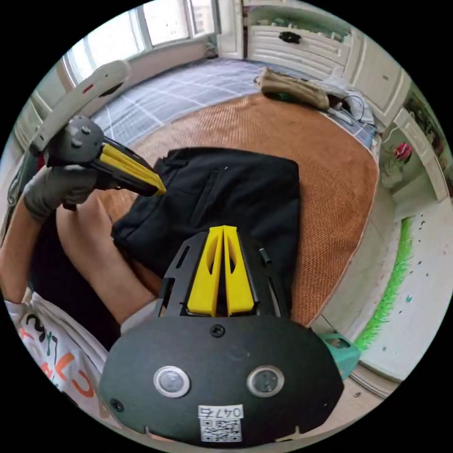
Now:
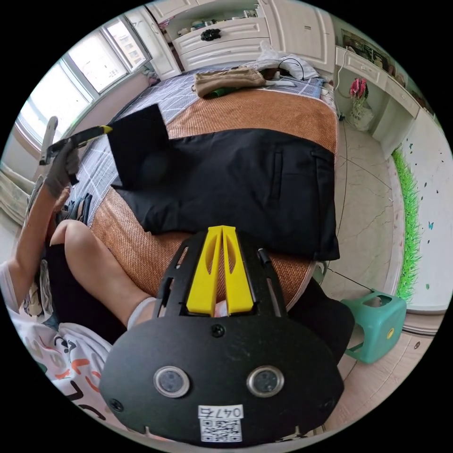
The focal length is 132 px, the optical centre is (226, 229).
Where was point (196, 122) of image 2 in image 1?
[253, 117]
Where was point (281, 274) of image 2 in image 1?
[297, 313]
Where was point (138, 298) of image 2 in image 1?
[142, 298]
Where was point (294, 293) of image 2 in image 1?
hidden
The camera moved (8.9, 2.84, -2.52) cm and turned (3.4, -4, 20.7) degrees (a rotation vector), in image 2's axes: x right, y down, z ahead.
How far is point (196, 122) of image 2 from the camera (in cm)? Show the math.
Same point in image 1: (253, 117)
Lens distortion: too large to triangulate
Depth ~ 38.2 cm
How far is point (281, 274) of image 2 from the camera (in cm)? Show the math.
Same point in image 1: (297, 313)
Lens distortion: too large to triangulate
Depth ~ 18.0 cm
